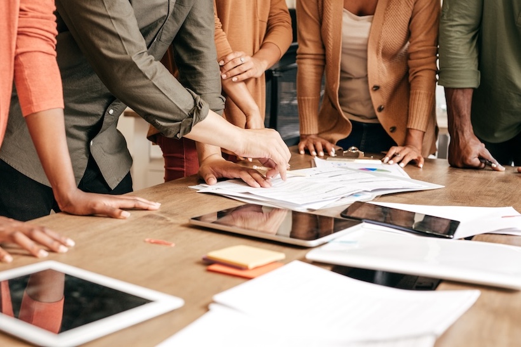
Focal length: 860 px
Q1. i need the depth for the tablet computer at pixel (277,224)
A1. 1.26 meters

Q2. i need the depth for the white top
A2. 2.31 meters

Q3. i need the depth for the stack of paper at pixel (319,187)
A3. 1.57 meters

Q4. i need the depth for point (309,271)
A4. 1.07 meters

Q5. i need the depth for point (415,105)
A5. 2.19 meters

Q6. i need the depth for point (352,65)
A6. 2.32 meters

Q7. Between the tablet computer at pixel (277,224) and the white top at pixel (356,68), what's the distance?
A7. 1.13 meters

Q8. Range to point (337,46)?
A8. 2.27 meters

